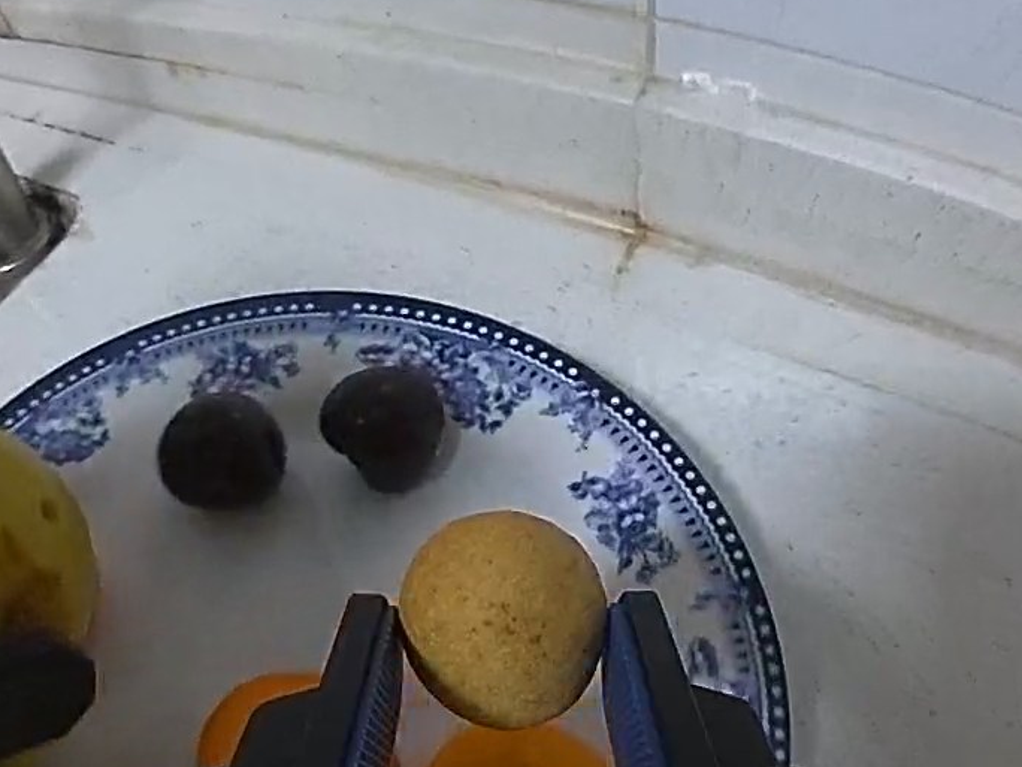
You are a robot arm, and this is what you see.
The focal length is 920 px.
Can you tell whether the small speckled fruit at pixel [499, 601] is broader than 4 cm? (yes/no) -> no
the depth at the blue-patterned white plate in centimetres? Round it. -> 19 cm
